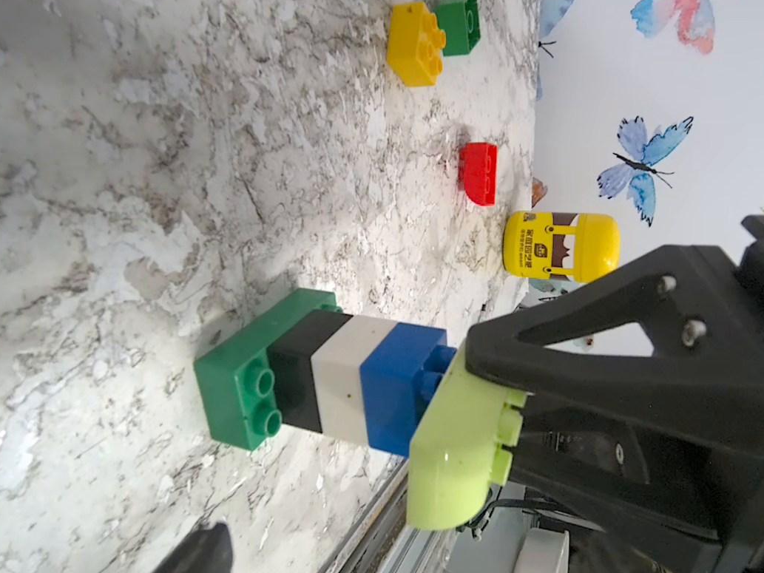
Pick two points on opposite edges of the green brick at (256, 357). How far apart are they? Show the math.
Actual size ~ 5.9 cm
Edges: (215, 438), (288, 296)
Apparent size = sqrt((288 - 215)**2 + (438 - 296)**2) = 160 px
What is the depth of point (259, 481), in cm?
21.1
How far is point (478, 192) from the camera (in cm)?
40.6
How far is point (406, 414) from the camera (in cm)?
16.2
